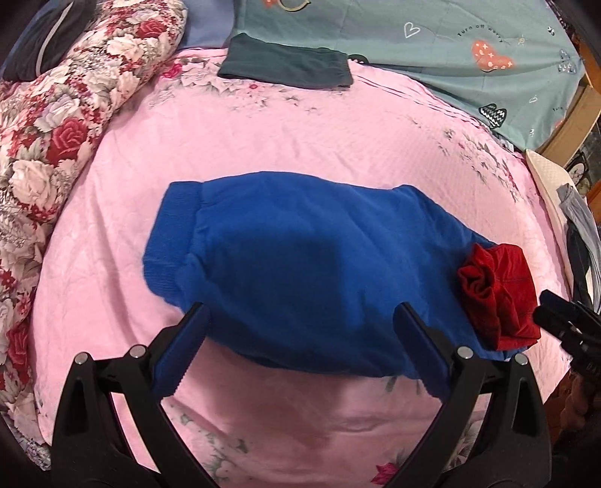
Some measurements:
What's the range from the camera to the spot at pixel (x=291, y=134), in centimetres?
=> Close to 28.4 centimetres.
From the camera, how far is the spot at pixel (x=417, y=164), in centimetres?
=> About 31.8 centimetres.
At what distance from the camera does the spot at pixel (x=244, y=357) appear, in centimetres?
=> I'd estimate 14.9 centimetres.
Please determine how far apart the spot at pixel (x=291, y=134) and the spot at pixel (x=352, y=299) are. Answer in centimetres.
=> Approximately 22.4 centimetres.
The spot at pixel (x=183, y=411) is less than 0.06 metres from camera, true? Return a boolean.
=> false
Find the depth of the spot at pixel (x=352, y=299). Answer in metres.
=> The depth is 0.167 metres.
